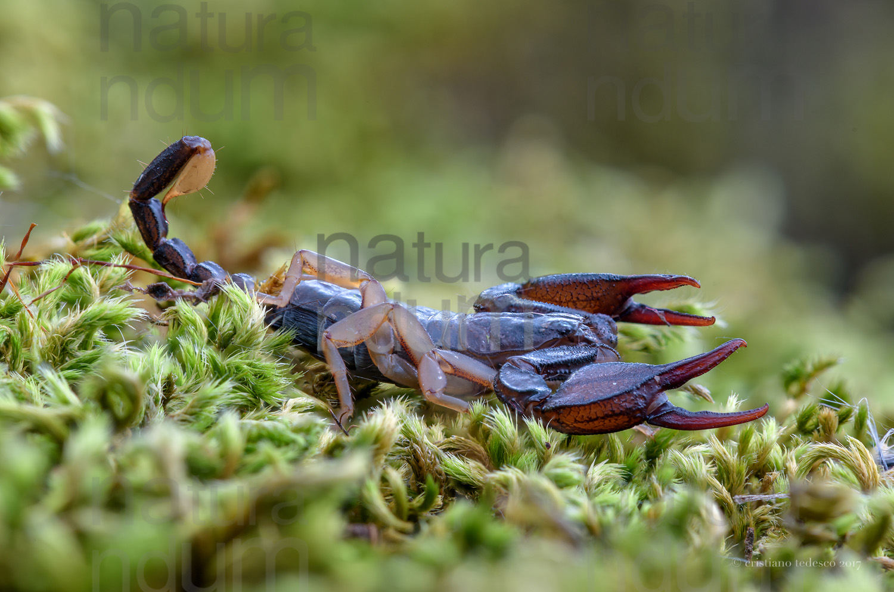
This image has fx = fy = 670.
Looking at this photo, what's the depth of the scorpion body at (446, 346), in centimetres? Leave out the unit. 3.4
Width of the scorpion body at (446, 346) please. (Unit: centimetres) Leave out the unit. 0.6
